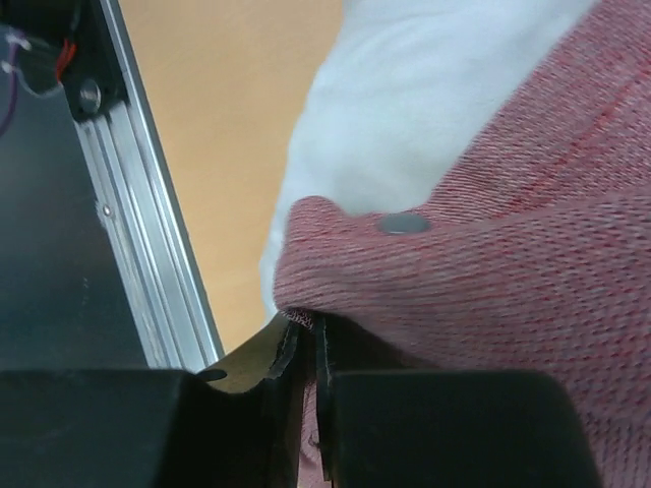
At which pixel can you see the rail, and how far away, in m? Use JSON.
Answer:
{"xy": [153, 234], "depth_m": 0.357}

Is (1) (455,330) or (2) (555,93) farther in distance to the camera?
(2) (555,93)

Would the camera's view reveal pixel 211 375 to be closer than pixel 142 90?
Yes

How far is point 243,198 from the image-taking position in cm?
31.2

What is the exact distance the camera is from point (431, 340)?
0.110 m

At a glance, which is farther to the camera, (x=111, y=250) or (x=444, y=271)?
(x=111, y=250)

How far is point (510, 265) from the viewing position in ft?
0.329

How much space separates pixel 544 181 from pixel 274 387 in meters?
0.122

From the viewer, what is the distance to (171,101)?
33.0 cm

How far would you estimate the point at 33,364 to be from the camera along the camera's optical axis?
1.525ft

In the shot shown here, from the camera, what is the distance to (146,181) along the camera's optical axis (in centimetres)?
35.2

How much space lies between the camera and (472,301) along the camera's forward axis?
102 mm

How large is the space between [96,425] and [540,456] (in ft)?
0.112

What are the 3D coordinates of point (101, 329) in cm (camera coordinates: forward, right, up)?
(40.8, -23.2, -8.6)

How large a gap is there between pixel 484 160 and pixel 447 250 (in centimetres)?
6.3

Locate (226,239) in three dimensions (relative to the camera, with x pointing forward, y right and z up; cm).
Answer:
(32.3, -8.2, 0.5)

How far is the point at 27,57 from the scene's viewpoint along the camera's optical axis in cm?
40.4

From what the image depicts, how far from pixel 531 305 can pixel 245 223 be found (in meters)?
0.245
